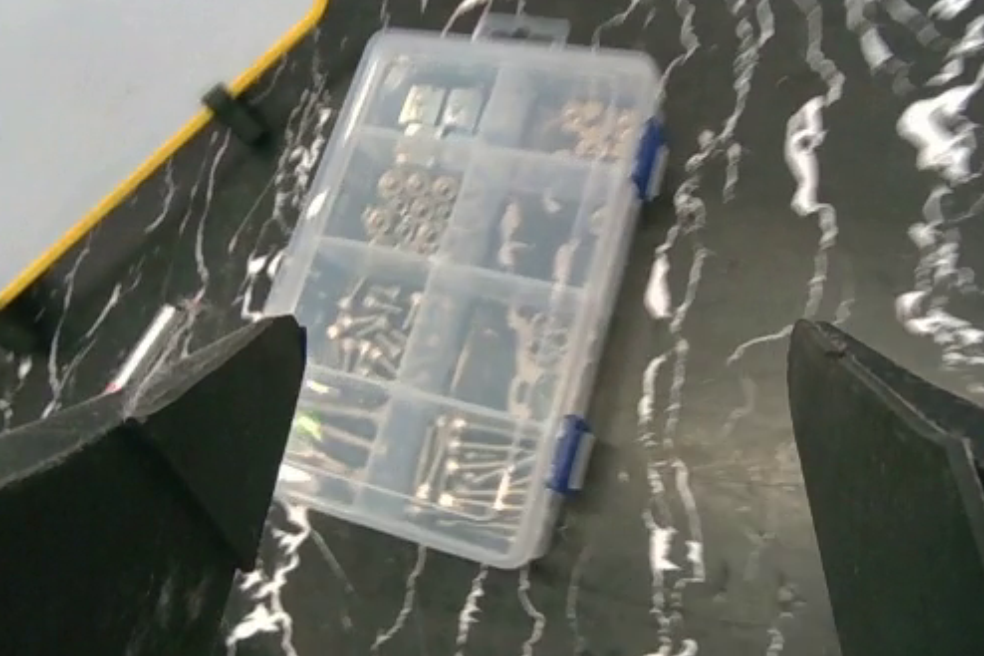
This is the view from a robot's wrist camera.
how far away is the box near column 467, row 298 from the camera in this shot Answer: 333 mm
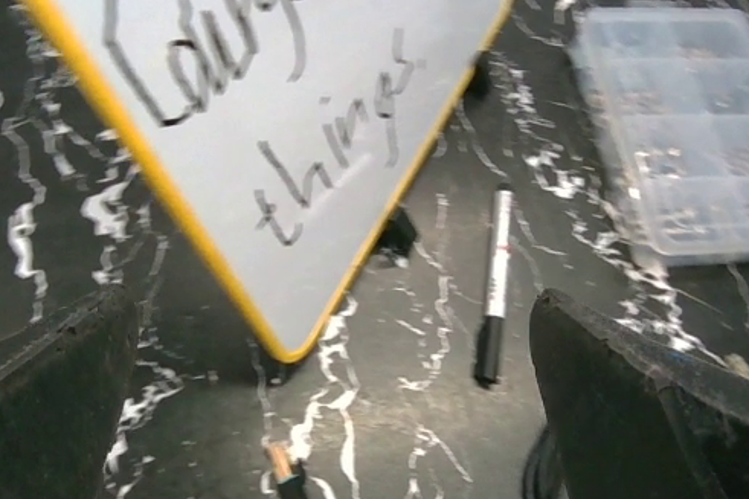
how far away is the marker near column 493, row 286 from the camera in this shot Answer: 430 mm
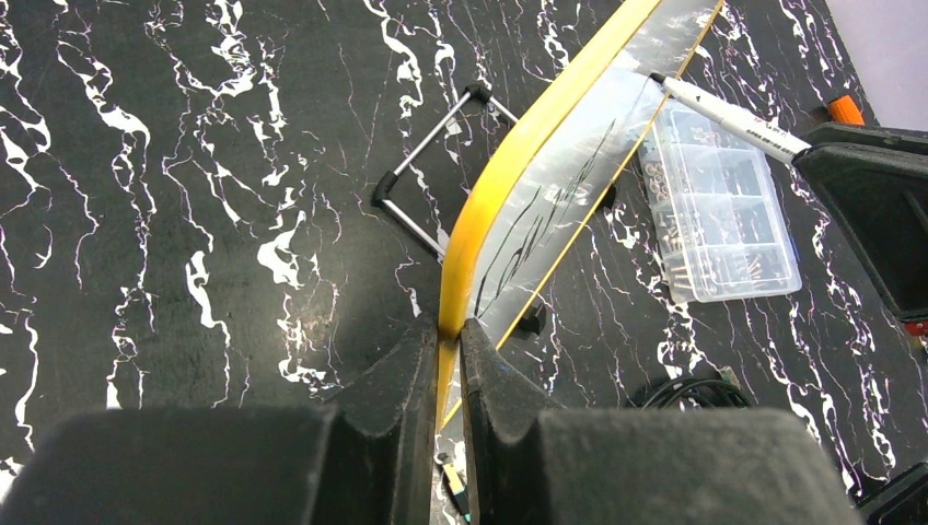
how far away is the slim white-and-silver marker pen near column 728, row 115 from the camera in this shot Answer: 197 mm
